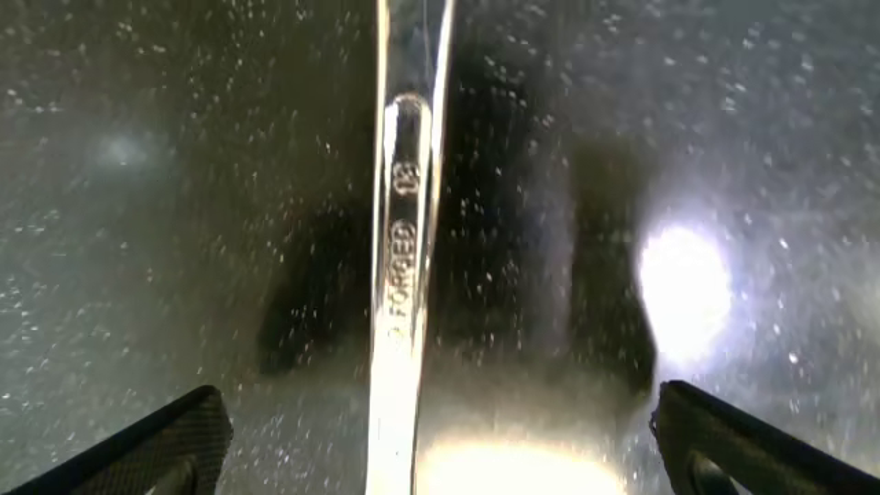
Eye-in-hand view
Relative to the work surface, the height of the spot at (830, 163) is 0 mm.
